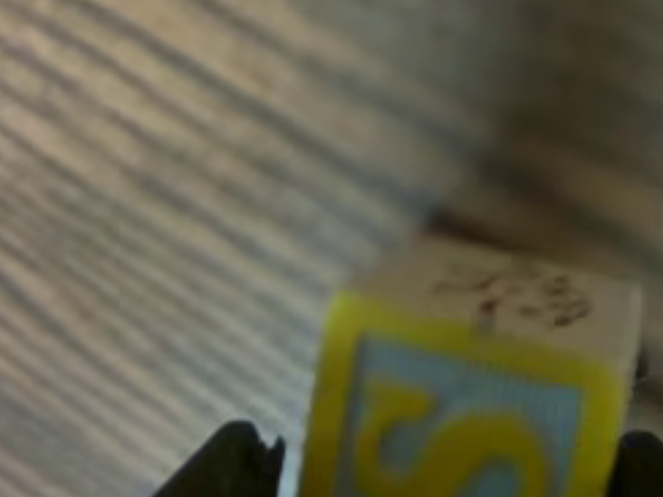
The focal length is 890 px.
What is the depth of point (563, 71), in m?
0.110
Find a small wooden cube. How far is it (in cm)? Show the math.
Position in the image: (482, 340)
Endpoints: (315, 397), (608, 466)
Apparent size = sqrt((608 - 315)^2 + (466 - 397)^2) = 301 px
True size: about 2.8 cm
Distance from the camera = focal length * true size / apparent size = 890 * 2.8 / 301 = 8.3 cm
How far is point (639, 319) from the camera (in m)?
0.108
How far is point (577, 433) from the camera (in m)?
0.080
